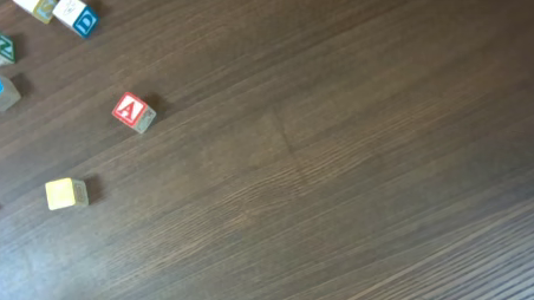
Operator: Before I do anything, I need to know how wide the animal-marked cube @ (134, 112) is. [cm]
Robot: 4.0 cm
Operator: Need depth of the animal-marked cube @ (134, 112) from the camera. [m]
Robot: 0.414 m
